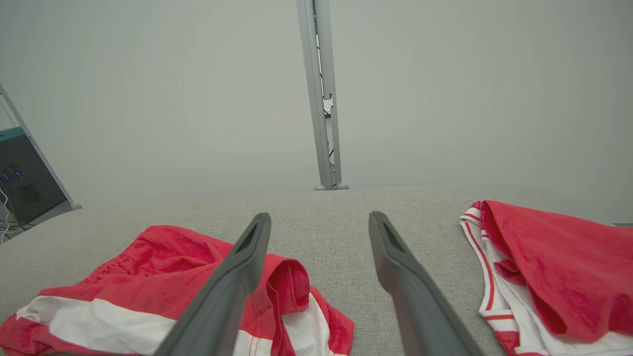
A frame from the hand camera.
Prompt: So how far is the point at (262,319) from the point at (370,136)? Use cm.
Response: 60.6 centimetres

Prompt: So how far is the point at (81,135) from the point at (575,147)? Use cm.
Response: 147.8 centimetres

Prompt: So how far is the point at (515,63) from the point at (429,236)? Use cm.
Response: 56.2 centimetres

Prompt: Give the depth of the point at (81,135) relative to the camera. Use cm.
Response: 77.6 centimetres

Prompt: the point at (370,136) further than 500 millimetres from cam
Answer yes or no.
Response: yes

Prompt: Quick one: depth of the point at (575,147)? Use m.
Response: 0.623 metres

